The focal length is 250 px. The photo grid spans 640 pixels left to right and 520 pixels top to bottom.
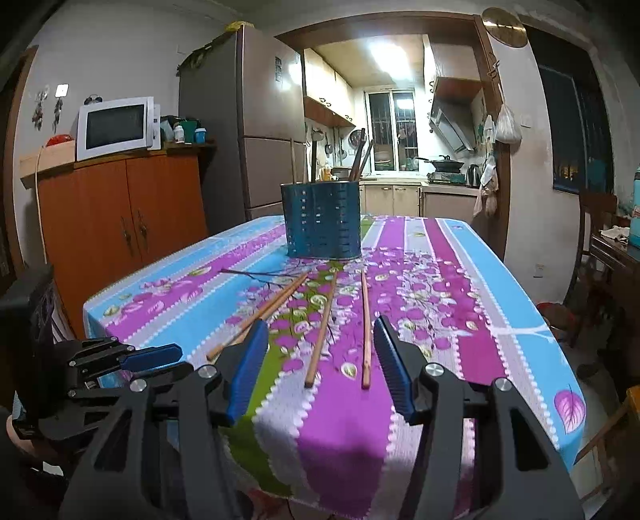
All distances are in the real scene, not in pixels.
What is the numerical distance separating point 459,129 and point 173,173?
2.301 metres

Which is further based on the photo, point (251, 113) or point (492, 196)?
point (492, 196)

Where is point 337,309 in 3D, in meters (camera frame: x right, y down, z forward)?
(0.019, 0.053, 0.288)

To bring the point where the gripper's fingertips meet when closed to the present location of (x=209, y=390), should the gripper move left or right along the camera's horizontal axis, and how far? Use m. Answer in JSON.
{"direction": "left", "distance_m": 0.038}

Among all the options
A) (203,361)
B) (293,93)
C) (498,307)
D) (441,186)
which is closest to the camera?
(203,361)

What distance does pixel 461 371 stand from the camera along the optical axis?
0.171 metres

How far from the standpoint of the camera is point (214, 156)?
1106 mm

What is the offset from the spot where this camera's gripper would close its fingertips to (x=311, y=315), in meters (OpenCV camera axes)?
(-0.012, 0.022, 0.150)

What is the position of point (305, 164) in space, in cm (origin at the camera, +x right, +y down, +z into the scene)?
(-10.2, -63.2, 145.9)

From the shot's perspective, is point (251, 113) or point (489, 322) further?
point (251, 113)

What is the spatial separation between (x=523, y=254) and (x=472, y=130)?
1316mm

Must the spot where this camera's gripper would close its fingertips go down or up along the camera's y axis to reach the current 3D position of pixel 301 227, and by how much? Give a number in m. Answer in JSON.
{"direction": "up", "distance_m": 0.105}

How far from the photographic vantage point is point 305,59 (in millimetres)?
1720

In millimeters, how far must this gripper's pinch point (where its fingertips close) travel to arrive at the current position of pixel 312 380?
75

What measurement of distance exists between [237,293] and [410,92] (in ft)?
12.841

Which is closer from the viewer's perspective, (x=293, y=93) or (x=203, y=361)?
(x=203, y=361)

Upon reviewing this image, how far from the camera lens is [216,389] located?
0.070 metres

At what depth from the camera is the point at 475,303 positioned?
0.265m

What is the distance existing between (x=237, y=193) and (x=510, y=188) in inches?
61.65

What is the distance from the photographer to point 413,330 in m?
0.236

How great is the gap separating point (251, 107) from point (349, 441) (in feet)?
4.149

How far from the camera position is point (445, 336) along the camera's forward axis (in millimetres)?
219

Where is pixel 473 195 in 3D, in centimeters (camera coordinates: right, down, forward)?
(108.3, -49.4, 146.7)

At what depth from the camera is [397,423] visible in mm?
138

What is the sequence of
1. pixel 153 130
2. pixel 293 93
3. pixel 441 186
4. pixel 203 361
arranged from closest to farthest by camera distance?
pixel 203 361 < pixel 153 130 < pixel 293 93 < pixel 441 186

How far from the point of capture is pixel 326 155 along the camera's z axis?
3.232 meters

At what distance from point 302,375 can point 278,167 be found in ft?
4.021
